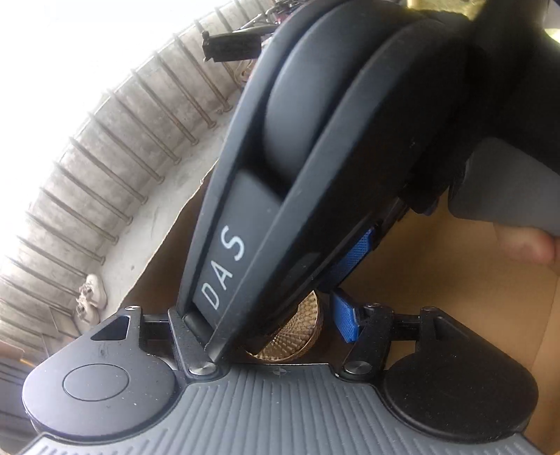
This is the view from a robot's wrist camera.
- sensor-to-surface at <136, 196> distance: 50.0 inches
- farther from camera (the surface at <126, 99> vs the surface at <186, 127>): the surface at <186, 127>
- the surface at <109, 290> distance from lens: 43.3 inches
- camera depth of the surface at <67, 224>: 40.9 inches
- the surface at <185, 65> ↔ the surface at <186, 127> distance: 14.0 inches
